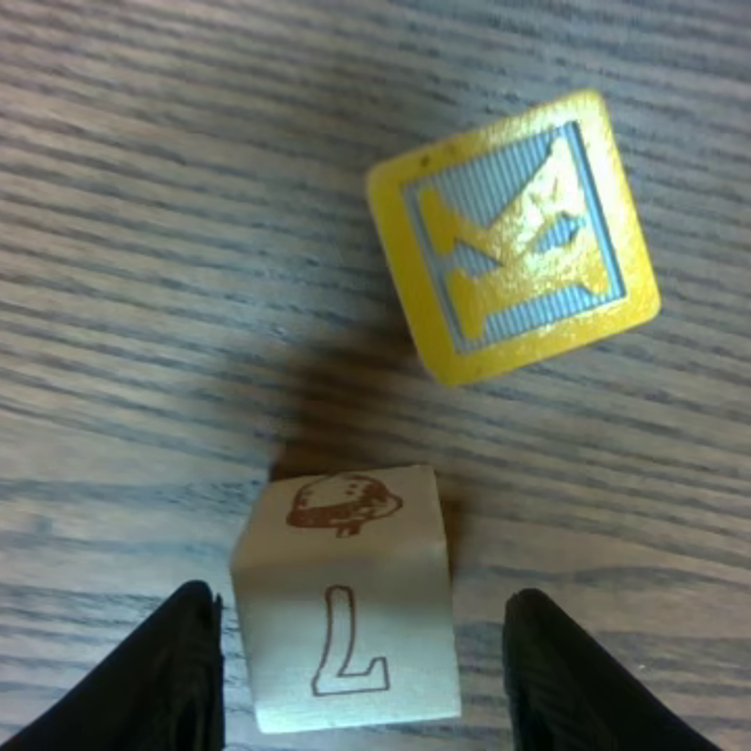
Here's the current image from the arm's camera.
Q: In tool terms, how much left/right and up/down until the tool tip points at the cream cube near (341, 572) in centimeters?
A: 0.5 cm left; 1.0 cm up
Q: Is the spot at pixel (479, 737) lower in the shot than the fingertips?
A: yes
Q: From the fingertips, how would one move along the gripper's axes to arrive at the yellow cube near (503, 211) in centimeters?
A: 1.5 cm right; 5.5 cm up; 1.1 cm forward
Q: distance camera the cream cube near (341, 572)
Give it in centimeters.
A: about 8.9 cm
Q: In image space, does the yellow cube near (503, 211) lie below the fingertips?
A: no
